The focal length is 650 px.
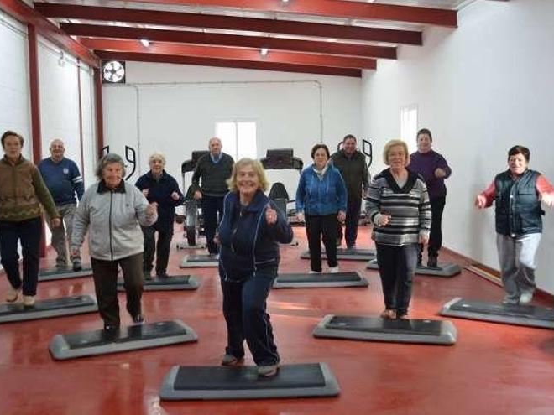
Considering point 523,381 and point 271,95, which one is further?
point 271,95

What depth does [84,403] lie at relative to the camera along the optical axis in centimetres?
349

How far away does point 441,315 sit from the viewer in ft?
17.2

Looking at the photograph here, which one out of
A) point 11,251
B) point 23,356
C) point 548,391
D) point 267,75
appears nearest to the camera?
point 548,391

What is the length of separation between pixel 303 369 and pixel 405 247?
1.28 m

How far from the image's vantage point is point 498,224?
5.39m

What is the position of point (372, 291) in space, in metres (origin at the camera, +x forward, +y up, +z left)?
(6.20, -0.80, -0.91)

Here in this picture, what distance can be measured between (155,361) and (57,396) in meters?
0.72

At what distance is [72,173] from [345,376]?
442 centimetres

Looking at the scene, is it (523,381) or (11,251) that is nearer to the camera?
(523,381)

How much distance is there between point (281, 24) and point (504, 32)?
359cm

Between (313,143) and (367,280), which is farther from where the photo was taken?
(313,143)

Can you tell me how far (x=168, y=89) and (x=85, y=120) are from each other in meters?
2.18

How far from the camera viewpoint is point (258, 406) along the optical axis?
3.47m

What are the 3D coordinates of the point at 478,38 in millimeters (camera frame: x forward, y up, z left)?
(7164, 1868, -2224)

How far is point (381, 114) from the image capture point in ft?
39.0

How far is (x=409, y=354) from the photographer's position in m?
4.28

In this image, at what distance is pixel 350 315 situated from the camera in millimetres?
5233

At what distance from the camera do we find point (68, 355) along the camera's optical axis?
4.20m

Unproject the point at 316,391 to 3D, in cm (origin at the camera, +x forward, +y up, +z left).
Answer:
(357, -101, -22)

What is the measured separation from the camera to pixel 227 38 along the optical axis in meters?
10.8

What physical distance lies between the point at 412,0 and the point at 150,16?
12.0 ft

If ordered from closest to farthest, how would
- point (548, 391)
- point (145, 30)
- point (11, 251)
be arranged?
1. point (548, 391)
2. point (11, 251)
3. point (145, 30)
